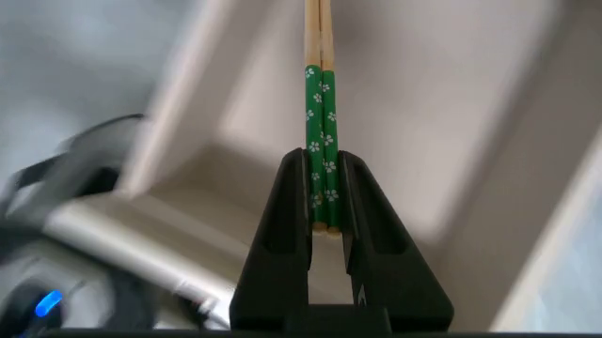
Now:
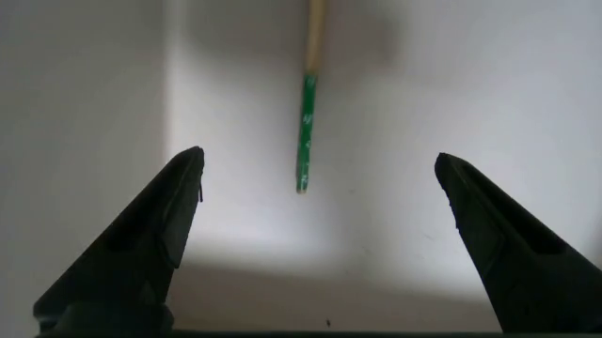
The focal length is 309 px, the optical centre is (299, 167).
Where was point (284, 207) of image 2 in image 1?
[285, 132]
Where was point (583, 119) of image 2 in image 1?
[450, 127]
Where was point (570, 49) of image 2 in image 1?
[444, 88]
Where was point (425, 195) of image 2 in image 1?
[364, 149]
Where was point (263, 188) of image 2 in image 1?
[277, 117]
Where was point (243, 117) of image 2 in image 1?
[280, 75]
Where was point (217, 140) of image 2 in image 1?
[264, 82]
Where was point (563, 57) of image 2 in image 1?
[441, 91]
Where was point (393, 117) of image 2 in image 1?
[355, 98]
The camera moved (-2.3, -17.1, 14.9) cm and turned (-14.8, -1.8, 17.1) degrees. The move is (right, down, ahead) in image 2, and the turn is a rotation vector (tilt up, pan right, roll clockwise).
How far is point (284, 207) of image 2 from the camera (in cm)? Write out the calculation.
Match in image 1: (285, 132)
Lens distortion: small
Without the rotation = (285, 132) rotated by (14.8, 1.8, -17.1) degrees = (271, 53)
Parallax in y = 53 - 207 = -154 px
Pixels from centre = 53 - 167 = -114 px
Depth = (focal length * move down - pixels from centre * move ahead) / parallax = (309 * (-17.1) - (-114) * 14.9) / (-154) = (-5283.9 - (-1698.6)) / (-154) = -3585.3 / (-154) = 23.3 cm
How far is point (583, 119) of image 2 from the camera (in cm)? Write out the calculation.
Match in image 1: (450, 127)
Lens distortion: small
Without the rotation = (450, 127) rotated by (14.8, 1.8, -17.1) degrees = (443, -10)
Parallax in x = 443 - 583 = -140 px
Pixels from centre = 443 - 299 = 144 px
Depth = (focal length * move right - pixels from centre * move ahead) / parallax = (309 * (-2.3) - 144 * 14.9) / (-140) = (-710.7 - 2145.6) / (-140) = -2856.3 / (-140) = 20.4 cm
